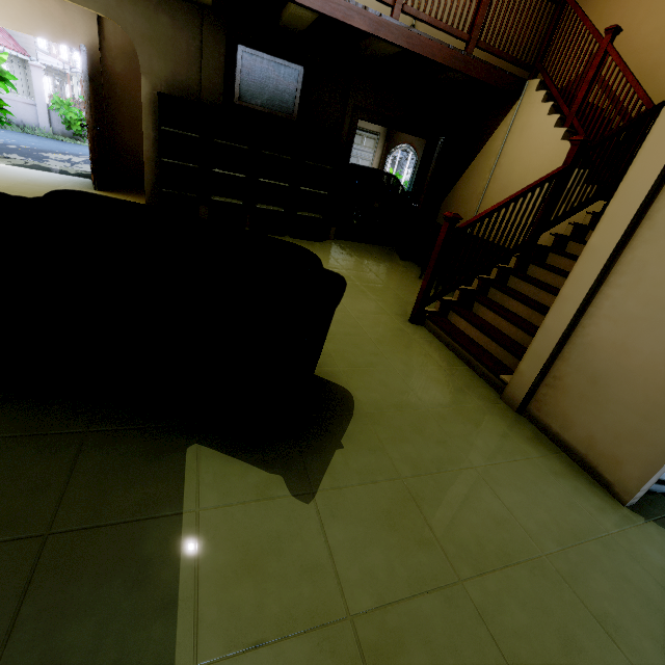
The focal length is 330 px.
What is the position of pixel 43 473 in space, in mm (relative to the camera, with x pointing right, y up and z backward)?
(-1199, -583, -1378)

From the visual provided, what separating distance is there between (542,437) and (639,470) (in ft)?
1.76

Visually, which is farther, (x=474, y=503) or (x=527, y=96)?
(x=527, y=96)

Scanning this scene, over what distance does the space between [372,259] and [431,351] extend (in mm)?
3175

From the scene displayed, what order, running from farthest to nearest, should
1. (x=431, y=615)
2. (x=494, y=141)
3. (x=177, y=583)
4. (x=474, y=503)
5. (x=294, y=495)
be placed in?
(x=494, y=141), (x=474, y=503), (x=294, y=495), (x=431, y=615), (x=177, y=583)

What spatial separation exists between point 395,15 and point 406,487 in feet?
16.8

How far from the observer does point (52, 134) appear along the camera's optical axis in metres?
13.9

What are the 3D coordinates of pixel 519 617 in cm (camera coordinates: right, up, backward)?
(72, -110, -129)

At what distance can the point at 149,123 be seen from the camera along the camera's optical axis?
193 inches

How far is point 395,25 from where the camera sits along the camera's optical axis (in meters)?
4.01

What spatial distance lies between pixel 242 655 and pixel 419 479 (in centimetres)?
108

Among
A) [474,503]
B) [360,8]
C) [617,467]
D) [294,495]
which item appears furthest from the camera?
[360,8]

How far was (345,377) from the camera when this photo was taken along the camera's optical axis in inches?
97.5

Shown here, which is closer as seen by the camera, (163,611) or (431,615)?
(163,611)

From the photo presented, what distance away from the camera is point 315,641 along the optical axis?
109 centimetres

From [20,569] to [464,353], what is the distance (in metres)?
3.09

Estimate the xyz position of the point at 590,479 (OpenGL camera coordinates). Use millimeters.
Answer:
(1612, -918, -2076)

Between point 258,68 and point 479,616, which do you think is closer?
point 479,616

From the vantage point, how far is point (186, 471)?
1.53m

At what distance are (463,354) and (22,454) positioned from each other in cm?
309

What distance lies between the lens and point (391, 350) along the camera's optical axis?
3018 mm

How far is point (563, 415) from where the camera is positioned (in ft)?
7.43

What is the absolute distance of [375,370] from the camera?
2658 millimetres
